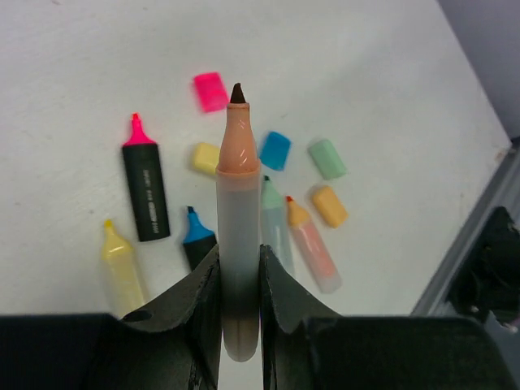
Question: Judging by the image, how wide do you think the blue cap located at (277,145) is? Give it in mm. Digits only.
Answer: 25

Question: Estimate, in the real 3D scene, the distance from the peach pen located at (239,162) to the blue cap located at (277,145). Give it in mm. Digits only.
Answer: 210

